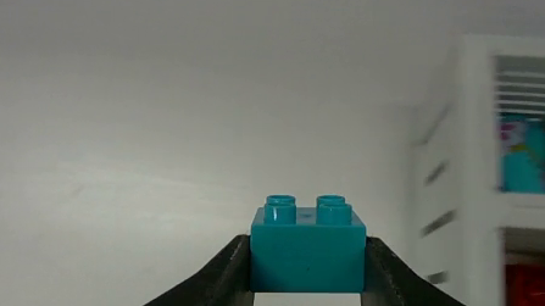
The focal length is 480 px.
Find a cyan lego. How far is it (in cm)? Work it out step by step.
Position in the image: (306, 249)
Endpoints: (250, 243), (365, 243)
Apparent size = 365 − 250 = 115 px
Real size ≈ 3.2 cm
Distance from the camera = focal length × real size ÷ apparent size = 480 × 3.2 ÷ 115 = 13.4 cm
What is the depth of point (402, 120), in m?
0.376
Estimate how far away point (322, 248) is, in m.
0.134
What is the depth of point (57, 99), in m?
0.385
